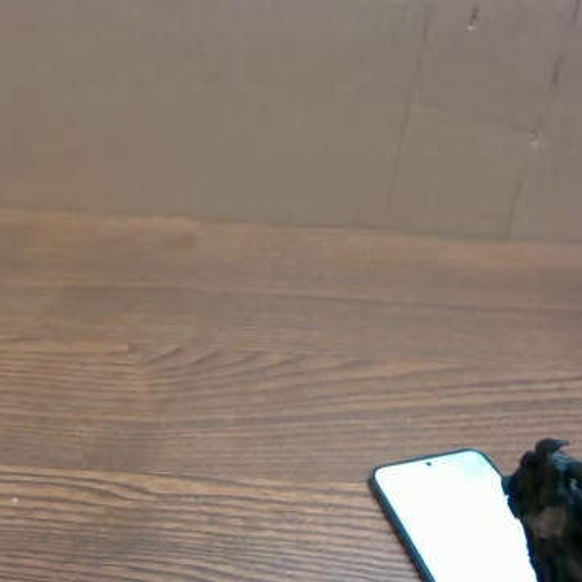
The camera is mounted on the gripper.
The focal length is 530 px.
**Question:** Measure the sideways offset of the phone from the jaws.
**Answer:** right by 11.5 centimeters

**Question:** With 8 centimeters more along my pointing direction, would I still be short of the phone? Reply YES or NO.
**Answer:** YES

